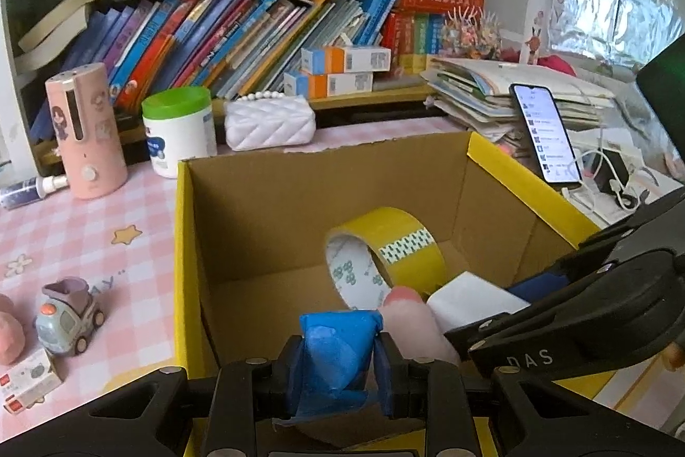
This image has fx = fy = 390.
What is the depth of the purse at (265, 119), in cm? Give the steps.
True size ≈ 12.9 cm
Endpoints: (223, 124), (315, 115)
Size in pixels = √((315 - 223)² + (124 - 115)²) = 92 px
Distance from the camera = focal length × true size / size in pixels = 390 × 12.9 / 92 = 54.7 cm
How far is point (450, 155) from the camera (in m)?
0.329
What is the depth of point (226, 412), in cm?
7.5
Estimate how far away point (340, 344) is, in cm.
14.3
